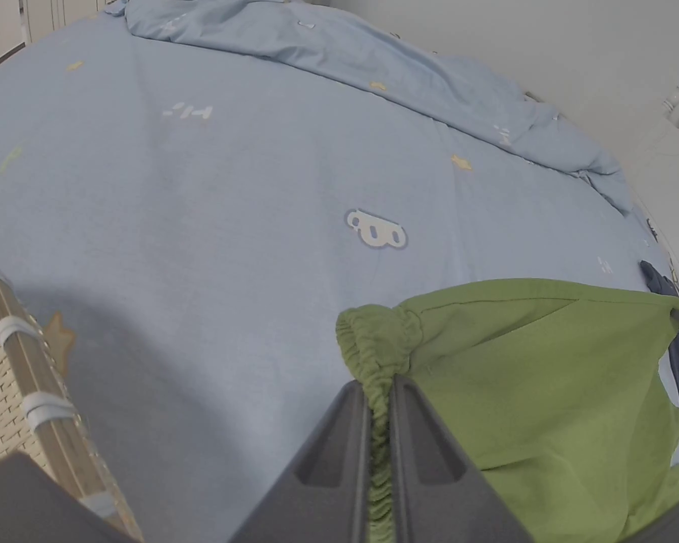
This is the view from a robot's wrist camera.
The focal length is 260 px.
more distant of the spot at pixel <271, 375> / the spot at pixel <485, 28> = the spot at pixel <485, 28>
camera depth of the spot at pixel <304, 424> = 12.5cm
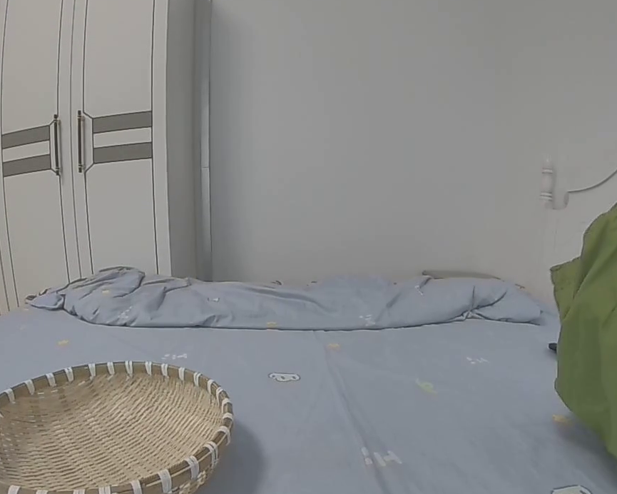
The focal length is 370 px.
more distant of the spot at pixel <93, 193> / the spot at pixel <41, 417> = the spot at pixel <93, 193>
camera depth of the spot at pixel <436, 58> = 192.1cm
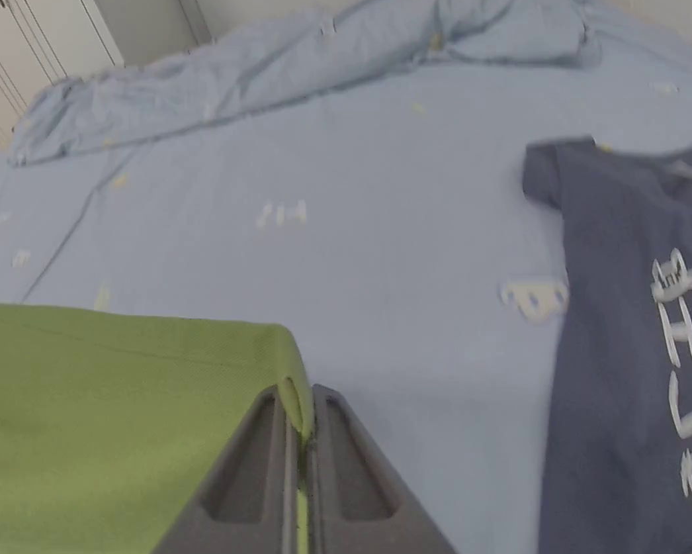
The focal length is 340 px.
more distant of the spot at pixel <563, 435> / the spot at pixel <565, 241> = the spot at pixel <565, 241>
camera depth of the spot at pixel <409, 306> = 24.5cm
